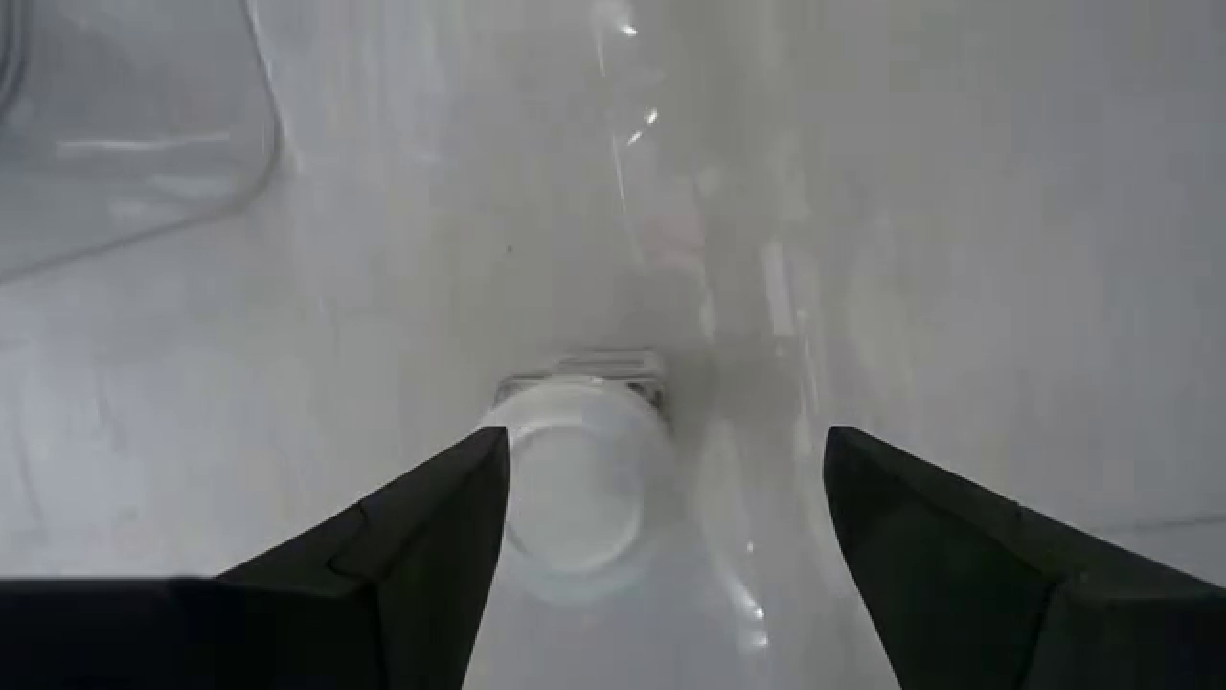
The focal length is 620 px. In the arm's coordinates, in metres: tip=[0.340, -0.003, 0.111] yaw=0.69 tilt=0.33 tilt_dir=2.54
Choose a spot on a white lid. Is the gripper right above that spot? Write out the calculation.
White lid: pixel (577, 482)
Going straight down, the gripper lands at: (677, 392)
Offset right in the image ~ -0.020 m
Offset up in the image ~ -0.009 m
Image right, in the arm's axes = (cos(yaw), sin(yaw)) = (cos(0.69), sin(0.69)) = (0.771, 0.637)
Image up, in the arm's axes = (-sin(yaw), cos(yaw)) = (-0.637, 0.771)
Move = offset right * image right + offset up * image up = -0.020 * (0.771, 0.637) + (-0.009) * (-0.637, 0.771) = (-0.010, -0.020) m
Goal = tip + move = (0.340, -0.003) + (-0.010, -0.020) = (0.330, -0.023) m
Length of the move = sqrt((-0.010)**2 + (-0.020)**2) = 0.022 m
Lined up (within 0.02 m)? 0.022 >= 0.02, so no
